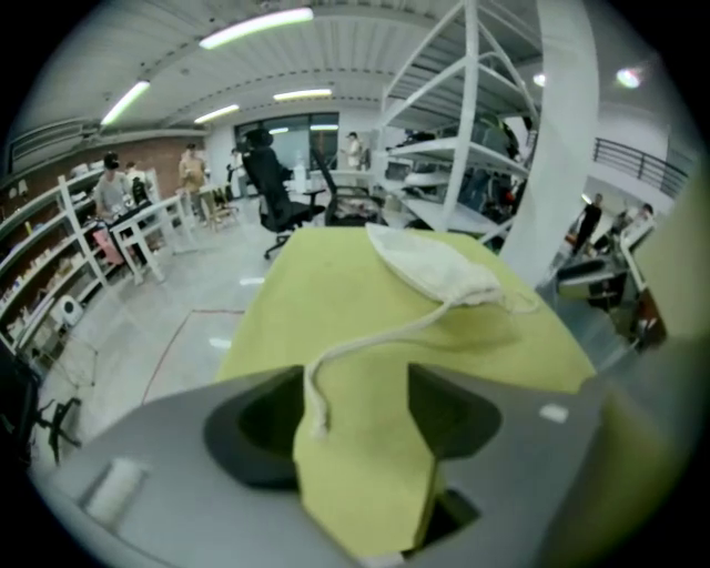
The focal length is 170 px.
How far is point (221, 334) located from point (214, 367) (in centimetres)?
23.9

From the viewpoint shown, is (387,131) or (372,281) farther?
(387,131)

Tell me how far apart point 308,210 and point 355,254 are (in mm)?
1243

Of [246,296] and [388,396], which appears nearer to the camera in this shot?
[388,396]

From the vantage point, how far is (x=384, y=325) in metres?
0.226

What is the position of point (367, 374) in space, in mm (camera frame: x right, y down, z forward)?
(12, 98, 171)

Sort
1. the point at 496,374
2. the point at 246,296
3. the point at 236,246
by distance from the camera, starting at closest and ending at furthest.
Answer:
the point at 496,374, the point at 246,296, the point at 236,246

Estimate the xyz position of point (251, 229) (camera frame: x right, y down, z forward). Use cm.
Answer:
(-169.4, -90.6, 233.3)

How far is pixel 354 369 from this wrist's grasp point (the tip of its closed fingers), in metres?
0.078

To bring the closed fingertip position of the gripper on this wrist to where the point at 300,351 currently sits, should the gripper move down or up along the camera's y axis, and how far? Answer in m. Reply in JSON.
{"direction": "down", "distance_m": 0.026}

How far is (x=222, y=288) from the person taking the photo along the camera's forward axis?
1.231 m

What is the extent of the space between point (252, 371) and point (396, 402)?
6.44 inches

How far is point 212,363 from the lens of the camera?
74.3 cm

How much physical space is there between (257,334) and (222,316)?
3.869 feet

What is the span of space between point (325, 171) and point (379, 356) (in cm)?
122.4

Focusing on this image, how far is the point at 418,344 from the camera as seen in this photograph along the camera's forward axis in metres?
0.203

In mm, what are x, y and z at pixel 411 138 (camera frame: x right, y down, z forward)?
(542, -1491, 1313)

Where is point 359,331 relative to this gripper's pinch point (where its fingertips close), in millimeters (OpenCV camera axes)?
(-4, 8, 107)

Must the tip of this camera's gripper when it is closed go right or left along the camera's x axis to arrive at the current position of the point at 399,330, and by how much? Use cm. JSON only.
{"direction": "right", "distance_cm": 4.9}

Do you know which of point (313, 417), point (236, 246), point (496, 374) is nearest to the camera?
point (313, 417)

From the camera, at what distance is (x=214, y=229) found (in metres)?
2.409

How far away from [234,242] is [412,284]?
2.509 m

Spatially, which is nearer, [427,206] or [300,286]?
[300,286]

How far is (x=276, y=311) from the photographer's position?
23.4 centimetres

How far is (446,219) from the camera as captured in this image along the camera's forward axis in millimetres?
726

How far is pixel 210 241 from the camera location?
2.007m

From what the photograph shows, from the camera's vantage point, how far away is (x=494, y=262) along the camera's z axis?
15.58 inches
